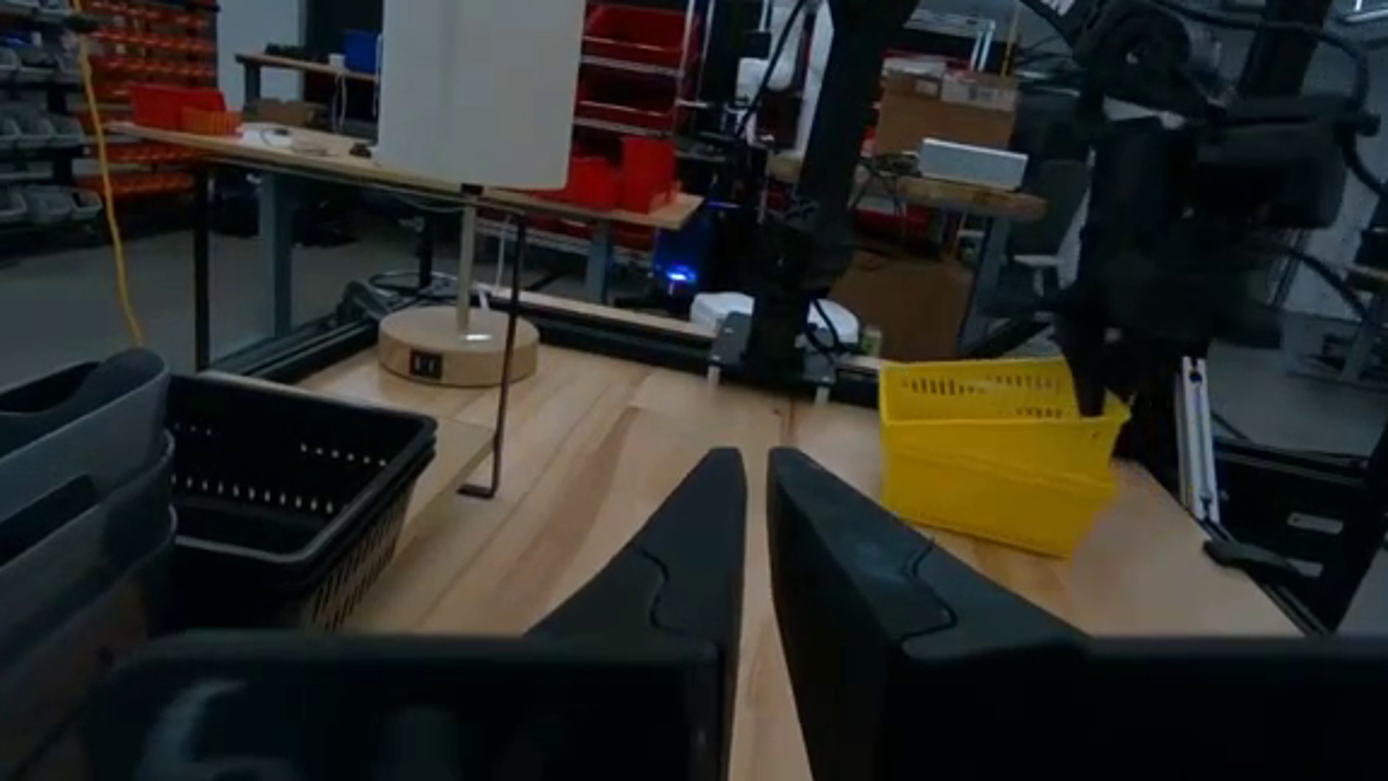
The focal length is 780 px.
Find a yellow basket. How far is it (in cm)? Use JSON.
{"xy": [1003, 437], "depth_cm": 52.2}
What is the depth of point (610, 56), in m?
3.84
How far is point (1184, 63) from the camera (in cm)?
46.8
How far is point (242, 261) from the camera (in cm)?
378.6
